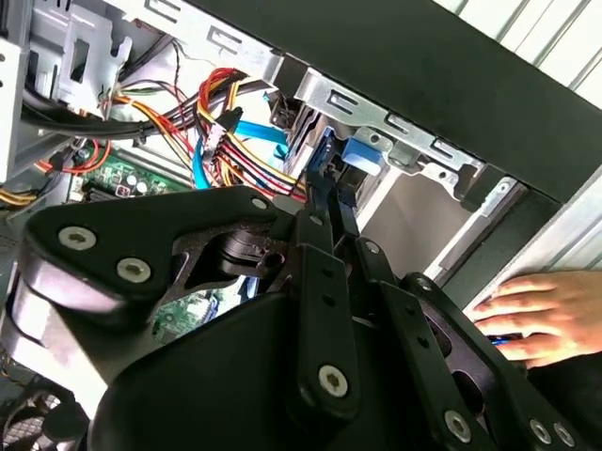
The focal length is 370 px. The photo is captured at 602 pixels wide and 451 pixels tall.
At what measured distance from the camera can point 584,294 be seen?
377 mm

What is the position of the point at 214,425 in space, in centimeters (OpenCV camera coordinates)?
(-1.3, 3.1, 5.6)

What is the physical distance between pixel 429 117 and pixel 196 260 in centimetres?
10.1

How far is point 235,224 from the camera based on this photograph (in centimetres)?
10.0

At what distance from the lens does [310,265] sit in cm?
9.2

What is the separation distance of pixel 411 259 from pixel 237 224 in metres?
0.167

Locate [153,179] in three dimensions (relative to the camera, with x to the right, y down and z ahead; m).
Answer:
(-0.128, -0.038, 0.325)

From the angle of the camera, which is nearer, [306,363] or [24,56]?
[306,363]

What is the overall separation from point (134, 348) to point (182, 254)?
2.9 cm

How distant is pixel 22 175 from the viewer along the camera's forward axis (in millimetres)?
332

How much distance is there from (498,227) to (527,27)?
214 mm

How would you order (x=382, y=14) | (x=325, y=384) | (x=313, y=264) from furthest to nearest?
(x=382, y=14) > (x=313, y=264) > (x=325, y=384)

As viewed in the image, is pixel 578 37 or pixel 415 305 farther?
pixel 578 37

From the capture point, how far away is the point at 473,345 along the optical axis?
0.330ft

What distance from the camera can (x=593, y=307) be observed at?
377 millimetres

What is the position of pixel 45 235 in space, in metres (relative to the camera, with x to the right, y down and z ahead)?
(-0.045, 0.002, 0.066)

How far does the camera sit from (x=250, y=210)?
10.5 cm

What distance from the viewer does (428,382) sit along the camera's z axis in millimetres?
73

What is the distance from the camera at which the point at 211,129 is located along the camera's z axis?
6.72 inches

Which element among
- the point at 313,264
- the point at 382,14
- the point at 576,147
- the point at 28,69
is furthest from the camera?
the point at 28,69

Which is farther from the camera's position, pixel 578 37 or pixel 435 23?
pixel 578 37

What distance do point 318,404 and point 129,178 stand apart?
30.4cm

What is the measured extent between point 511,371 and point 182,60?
11.53 inches
